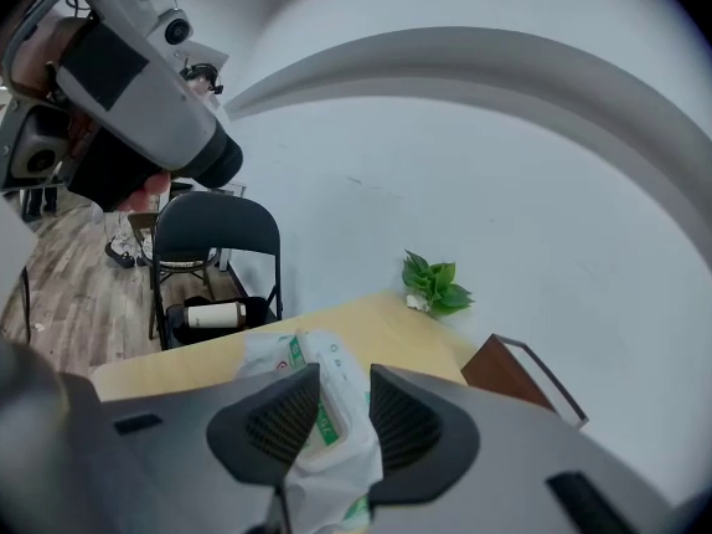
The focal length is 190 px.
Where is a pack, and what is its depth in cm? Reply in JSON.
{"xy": [272, 352], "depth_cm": 17.7}
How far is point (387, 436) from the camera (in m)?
0.08
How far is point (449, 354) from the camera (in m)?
0.35
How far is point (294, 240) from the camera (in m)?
0.88
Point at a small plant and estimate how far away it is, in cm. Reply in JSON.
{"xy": [434, 281], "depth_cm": 42.9}
